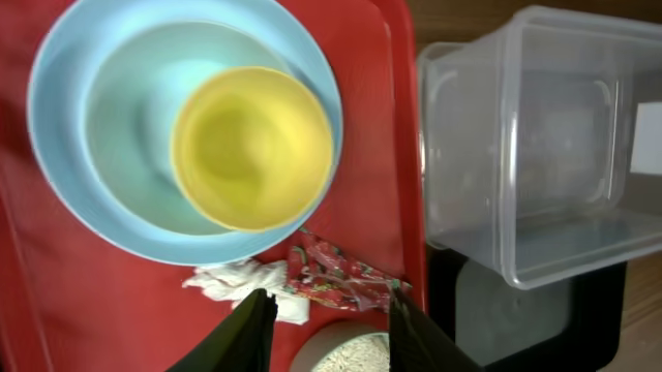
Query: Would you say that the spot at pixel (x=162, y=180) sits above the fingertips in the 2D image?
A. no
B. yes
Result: B
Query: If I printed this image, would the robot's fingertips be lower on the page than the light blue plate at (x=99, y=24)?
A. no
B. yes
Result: B
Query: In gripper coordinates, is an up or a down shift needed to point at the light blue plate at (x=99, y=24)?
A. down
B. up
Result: B
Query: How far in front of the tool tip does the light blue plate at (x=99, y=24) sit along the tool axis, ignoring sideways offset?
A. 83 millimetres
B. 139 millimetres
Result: B
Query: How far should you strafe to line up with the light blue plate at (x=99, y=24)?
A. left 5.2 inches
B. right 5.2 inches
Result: A
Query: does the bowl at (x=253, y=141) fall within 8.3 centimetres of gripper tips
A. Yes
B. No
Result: B
